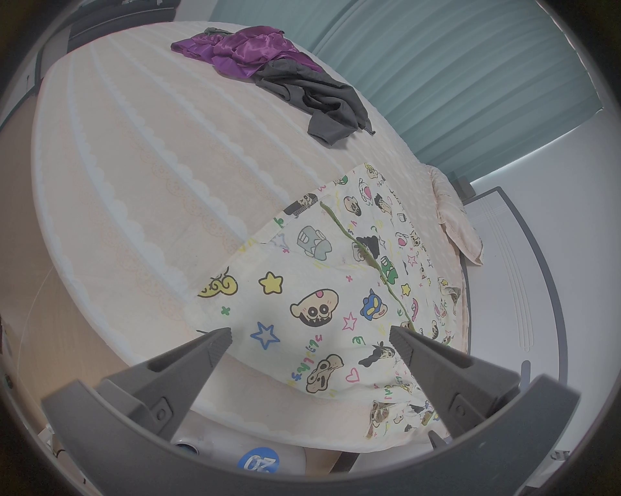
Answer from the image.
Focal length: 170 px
farther from camera (the point at (x=277, y=190) vs the point at (x=410, y=251)): The point at (x=410, y=251)
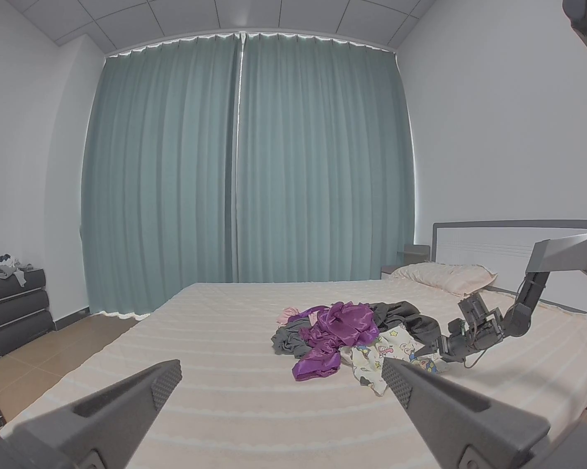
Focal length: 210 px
farther from camera (the point at (x=295, y=315) vs the point at (x=380, y=240)): The point at (x=380, y=240)
